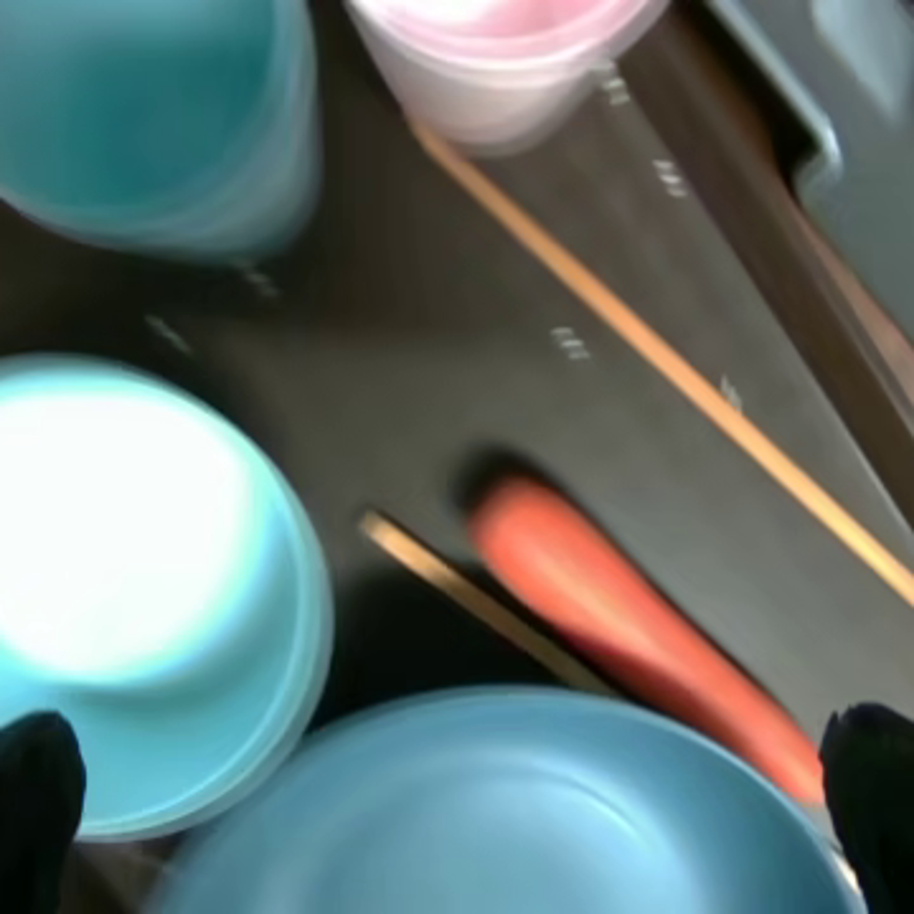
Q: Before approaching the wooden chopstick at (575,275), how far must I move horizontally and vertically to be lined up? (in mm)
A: right 37 mm, then up 12 mm
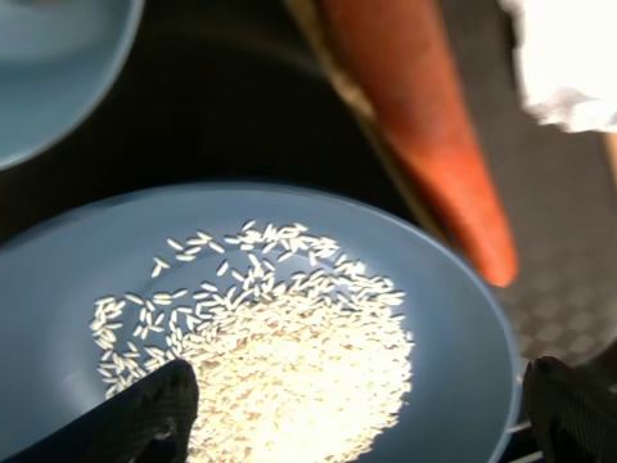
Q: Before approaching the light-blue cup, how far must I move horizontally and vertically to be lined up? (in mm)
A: left 97 mm, then up 66 mm
